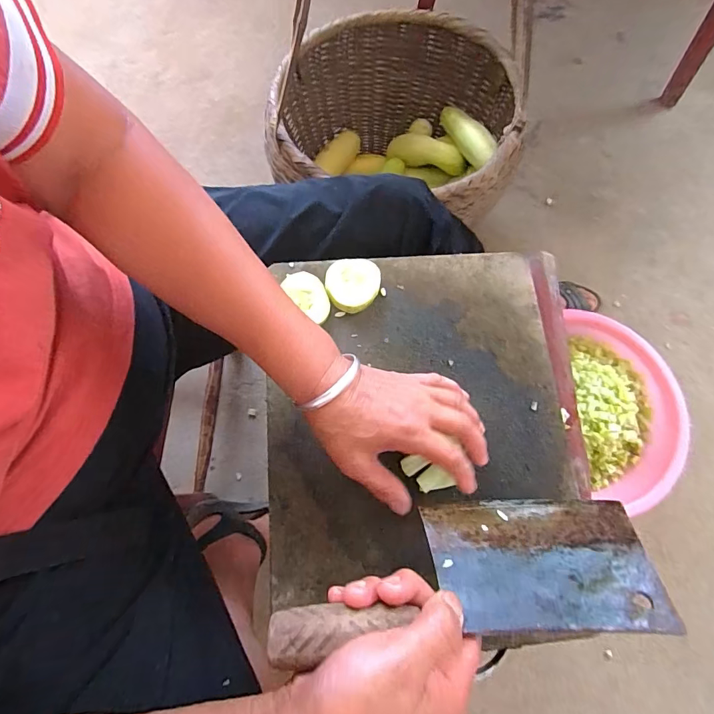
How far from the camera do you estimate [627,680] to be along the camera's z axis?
701 mm

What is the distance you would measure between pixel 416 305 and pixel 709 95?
1146 mm

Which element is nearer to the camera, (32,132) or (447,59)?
(32,132)

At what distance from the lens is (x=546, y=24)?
1060 mm

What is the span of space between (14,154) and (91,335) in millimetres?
135

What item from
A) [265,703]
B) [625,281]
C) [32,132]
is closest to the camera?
[32,132]

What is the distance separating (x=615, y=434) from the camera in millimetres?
698

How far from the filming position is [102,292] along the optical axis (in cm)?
33.1

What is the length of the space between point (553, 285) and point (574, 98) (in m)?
0.836

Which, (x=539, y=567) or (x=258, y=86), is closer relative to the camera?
(x=539, y=567)

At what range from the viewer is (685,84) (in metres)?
0.936

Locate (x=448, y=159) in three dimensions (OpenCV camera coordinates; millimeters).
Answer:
(166, -358, 744)

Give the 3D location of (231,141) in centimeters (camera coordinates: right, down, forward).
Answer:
(-28.6, -48.9, 92.9)

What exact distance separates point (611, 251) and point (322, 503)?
85.0 cm

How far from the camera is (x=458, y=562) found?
284 mm

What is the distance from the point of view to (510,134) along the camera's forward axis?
0.580 metres

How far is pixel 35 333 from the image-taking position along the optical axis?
22.1cm

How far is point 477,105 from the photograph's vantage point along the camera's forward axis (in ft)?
2.503

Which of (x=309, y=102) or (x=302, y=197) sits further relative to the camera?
(x=309, y=102)

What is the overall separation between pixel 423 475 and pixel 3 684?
0.328m

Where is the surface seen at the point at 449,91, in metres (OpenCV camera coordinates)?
(0.174, -0.502, 0.771)

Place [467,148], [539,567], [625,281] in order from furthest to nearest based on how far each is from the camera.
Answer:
[625,281], [467,148], [539,567]

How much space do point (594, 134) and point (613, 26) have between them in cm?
37.1
